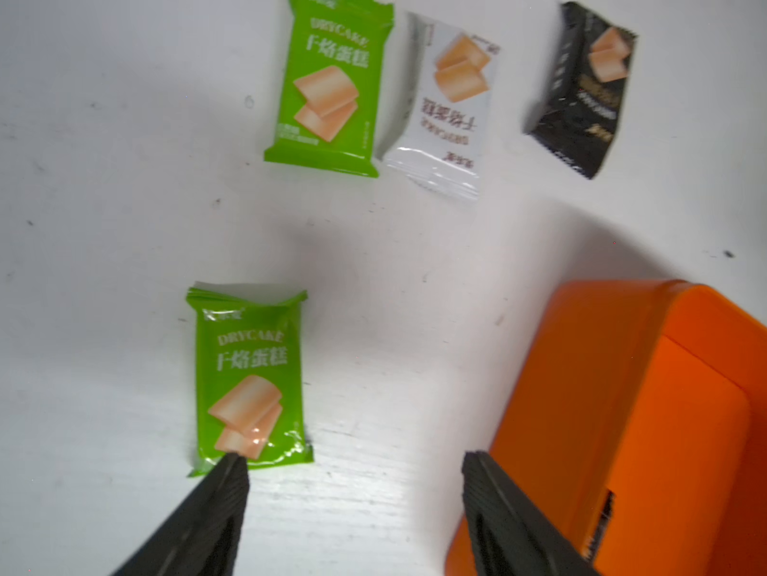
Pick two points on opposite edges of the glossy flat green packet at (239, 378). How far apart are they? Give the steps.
True span ≈ 4.3 cm
Edges: (196, 380), (301, 377)
Apparent span = √((301 - 196)² + (380 - 377)²) = 105 px
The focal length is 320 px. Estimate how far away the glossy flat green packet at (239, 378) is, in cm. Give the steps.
Depth = focal length · true span / apparent span = 320 · 4.3 / 105 = 13.1 cm
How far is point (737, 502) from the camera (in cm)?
21.2
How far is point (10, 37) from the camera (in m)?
0.13
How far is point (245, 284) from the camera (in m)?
0.15
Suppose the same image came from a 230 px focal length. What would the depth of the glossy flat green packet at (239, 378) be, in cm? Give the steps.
Depth = focal length · true span / apparent span = 230 · 4.3 / 105 = 9.4 cm
